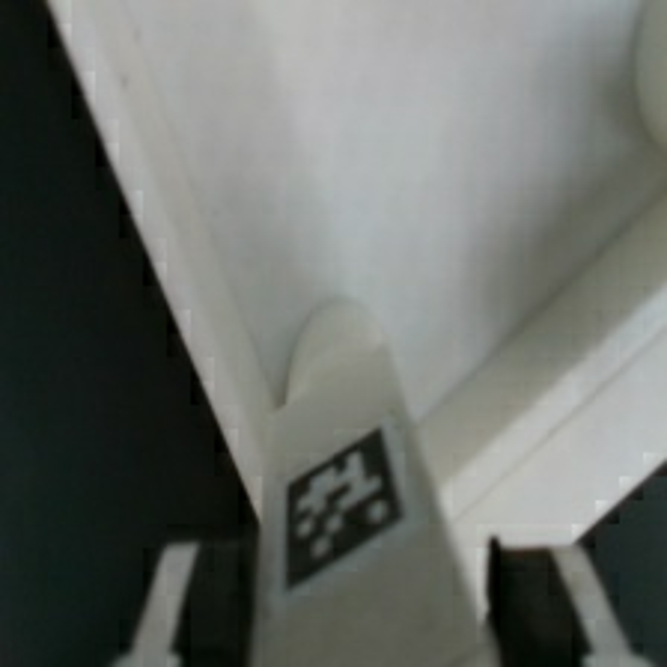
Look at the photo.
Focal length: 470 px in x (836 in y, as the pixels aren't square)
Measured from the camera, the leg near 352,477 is 9 centimeters away.
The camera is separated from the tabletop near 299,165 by 14 centimeters.
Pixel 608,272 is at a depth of 14 centimeters.
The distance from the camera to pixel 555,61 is 14 centimeters.
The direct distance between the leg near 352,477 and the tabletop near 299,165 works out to 7 centimeters.
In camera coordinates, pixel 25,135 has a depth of 13 centimeters.
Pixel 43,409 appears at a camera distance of 15 centimeters.
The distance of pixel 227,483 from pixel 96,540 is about 5 centimeters.
